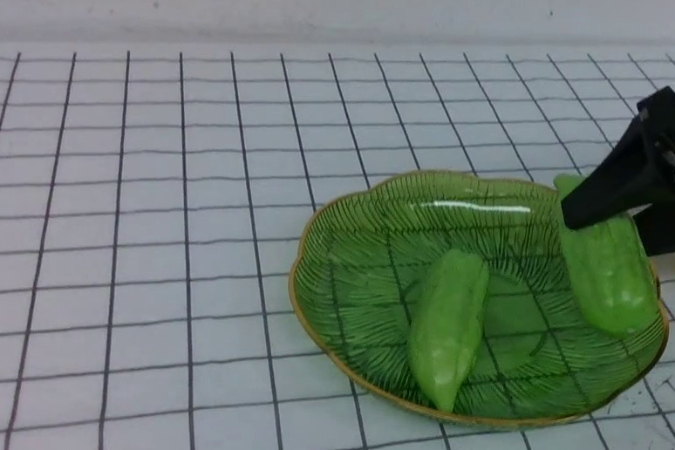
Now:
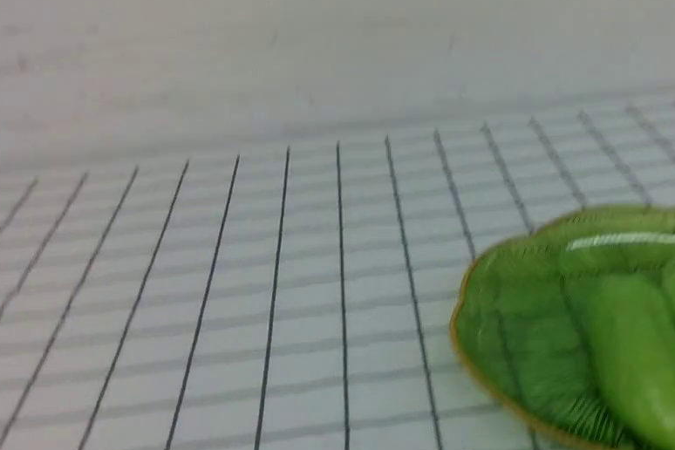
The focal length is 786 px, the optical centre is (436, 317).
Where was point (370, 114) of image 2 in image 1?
[213, 27]
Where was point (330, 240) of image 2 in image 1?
[172, 169]
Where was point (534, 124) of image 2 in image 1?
[374, 60]
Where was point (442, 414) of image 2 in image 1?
[276, 359]
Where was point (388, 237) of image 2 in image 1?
[230, 172]
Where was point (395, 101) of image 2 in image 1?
[240, 18]
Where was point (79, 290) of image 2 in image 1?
out of view
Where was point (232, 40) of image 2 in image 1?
out of view
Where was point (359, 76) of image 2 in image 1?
out of view
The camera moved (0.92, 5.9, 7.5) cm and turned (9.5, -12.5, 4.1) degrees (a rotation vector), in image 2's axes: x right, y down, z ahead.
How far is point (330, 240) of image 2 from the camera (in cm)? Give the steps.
In image 1: (172, 169)
Lens distortion: small
With the camera's turn undone = (172, 169) rotated by (-9.5, 12.5, -4.1) degrees = (351, 317)
Disparity in y = 317 - 240 = 77 px
Pixels from centre = 317 - 317 = 0 px
Depth = (focal length * move down - pixels from centre * move ahead) / disparity = (786 * 5.9 - 0 * 7.5) / 77 = (4637.4 - 0) / 77 = 4637.4 / 77 = 60.2 cm
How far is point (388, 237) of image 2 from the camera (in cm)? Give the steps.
In image 1: (230, 172)
Lens distortion: small
With the camera's turn undone = (230, 172) rotated by (-9.5, 12.5, -4.1) degrees = (403, 315)
Disparity in y = 315 - 237 = 78 px
Pixels from centre = 315 - 317 = -2 px
Depth = (focal length * move down - pixels from centre * move ahead) / disparity = (786 * 5.9 - (-2) * 7.5) / 78 = (4637.4 - (-15)) / 78 = 4652.4 / 78 = 59.6 cm
